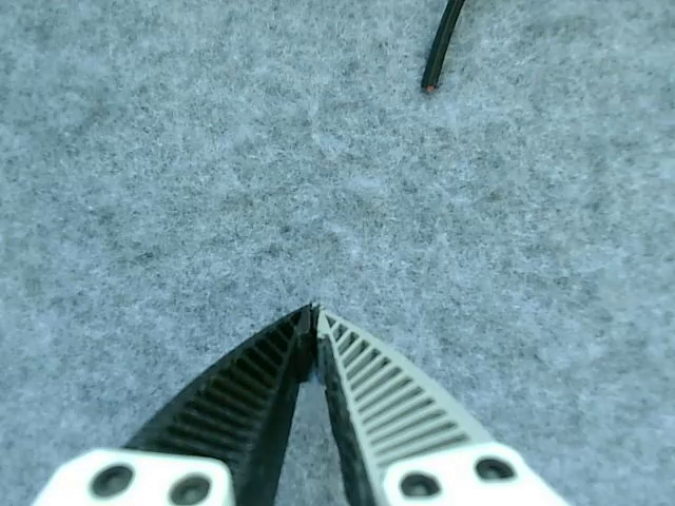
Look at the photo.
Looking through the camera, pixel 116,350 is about 13.9 cm away.
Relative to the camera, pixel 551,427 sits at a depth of 12.8 cm.
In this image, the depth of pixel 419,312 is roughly 13.3 cm.
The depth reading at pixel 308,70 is 14.1 cm.
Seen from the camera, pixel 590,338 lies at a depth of 12.9 cm.
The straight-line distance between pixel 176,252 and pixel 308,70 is 6.6 cm.
